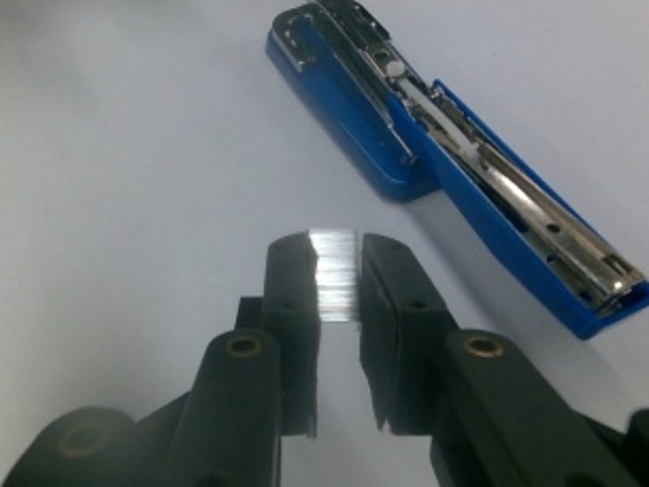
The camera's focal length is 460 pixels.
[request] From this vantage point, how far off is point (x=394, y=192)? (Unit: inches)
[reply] about 7.7 inches
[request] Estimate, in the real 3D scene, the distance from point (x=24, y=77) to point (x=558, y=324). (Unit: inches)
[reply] about 11.2 inches
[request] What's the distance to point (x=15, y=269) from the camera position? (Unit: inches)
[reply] about 7.0 inches
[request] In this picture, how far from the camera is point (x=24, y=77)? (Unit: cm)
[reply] about 24.1 centimetres
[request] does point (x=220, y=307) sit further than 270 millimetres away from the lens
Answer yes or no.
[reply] no
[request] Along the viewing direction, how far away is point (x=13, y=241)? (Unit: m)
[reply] about 0.184 metres
